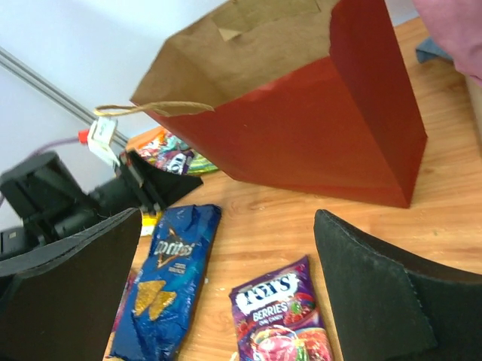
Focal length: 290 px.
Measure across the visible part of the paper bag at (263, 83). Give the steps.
Physical span ≈ 36.0 cm
Edge pixels: (150, 66), (416, 107)
Span in the image = √((416 − 150)² + (107 − 66)²) = 269 px
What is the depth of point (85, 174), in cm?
91.9
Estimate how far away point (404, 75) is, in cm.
30.6
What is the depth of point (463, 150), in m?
0.376
